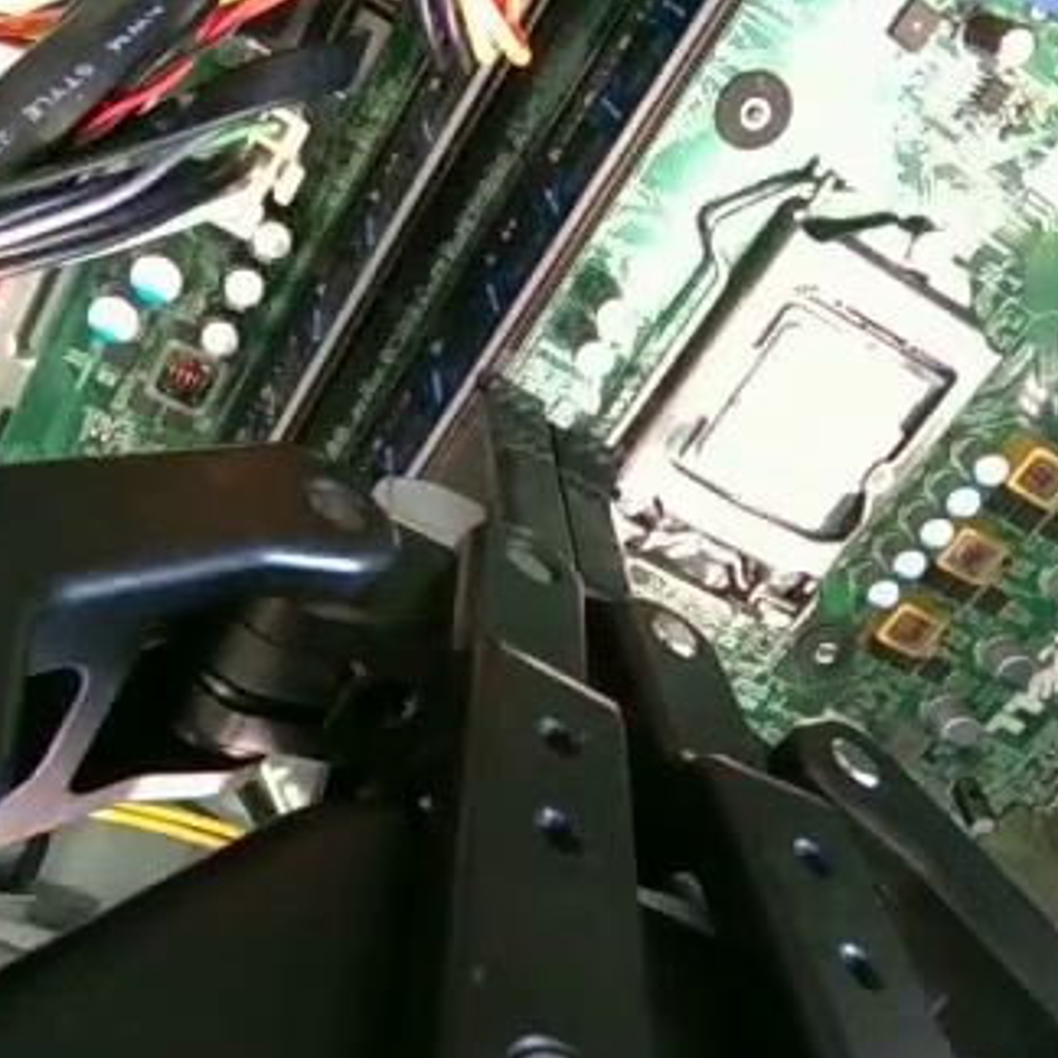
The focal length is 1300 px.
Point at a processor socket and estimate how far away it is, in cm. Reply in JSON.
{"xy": [831, 367], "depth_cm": 21.6}
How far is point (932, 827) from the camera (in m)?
0.11
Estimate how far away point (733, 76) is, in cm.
19.5
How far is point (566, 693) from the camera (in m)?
0.10
